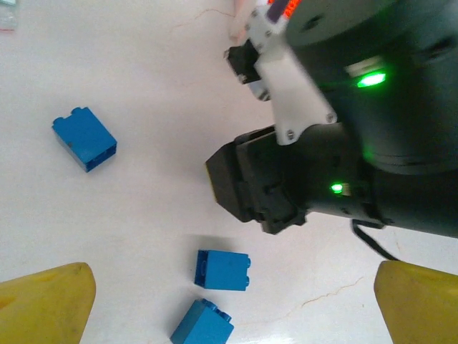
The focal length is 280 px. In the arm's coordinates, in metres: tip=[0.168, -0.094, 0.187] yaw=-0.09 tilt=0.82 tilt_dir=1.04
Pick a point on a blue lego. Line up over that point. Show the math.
Blue lego: at (222, 270)
Going straight down, the gripper lands at: (152, 261)
Gap right in the image ~ 0.055 m
Gap up in the image ~ -0.008 m
Image right, in the arm's axes = (cos(yaw), sin(yaw)) = (cos(-0.09), sin(-0.09)) = (0.996, -0.090)
Image up, in the arm's axes = (-sin(yaw), cos(yaw)) = (0.090, 0.996)
Move = gap right * image right + gap up * image up = 0.055 * (0.996, -0.090) + (-0.008) * (0.090, 0.996) = (0.054, -0.013) m
New position = tip + move = (0.168, -0.094) + (0.054, -0.013) = (0.222, -0.107) m
Distance to move = sqrt(0.054**2 + (-0.013)**2) = 0.056 m
Already lined up (within 0.02 m)? 0.056 >= 0.02, so no
